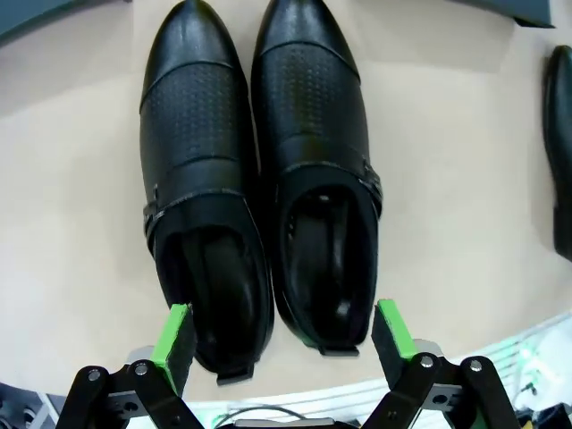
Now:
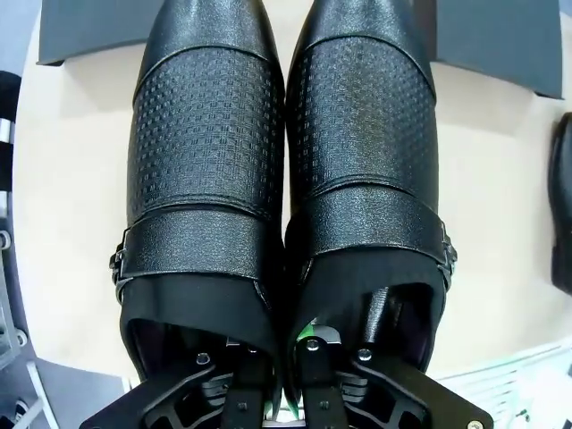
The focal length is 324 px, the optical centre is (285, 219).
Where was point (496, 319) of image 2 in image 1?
[490, 299]
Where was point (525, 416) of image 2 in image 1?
[532, 389]
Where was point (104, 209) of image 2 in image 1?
[16, 222]
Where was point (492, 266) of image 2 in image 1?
[481, 238]
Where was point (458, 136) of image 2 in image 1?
[424, 78]
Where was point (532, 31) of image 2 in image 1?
out of view
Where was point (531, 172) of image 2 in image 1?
[522, 118]
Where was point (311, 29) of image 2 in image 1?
moved
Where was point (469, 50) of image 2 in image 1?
out of view
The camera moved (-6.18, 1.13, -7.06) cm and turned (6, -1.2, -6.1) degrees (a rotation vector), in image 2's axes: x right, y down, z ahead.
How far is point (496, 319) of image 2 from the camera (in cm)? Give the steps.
Match in image 1: (490, 299)
Lens distortion: too large to triangulate
Estimated depth ≈ 37.0 cm
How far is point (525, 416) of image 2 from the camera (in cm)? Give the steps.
Match in image 1: (532, 389)
Lens distortion: too large to triangulate
Estimated depth ≈ 49.7 cm
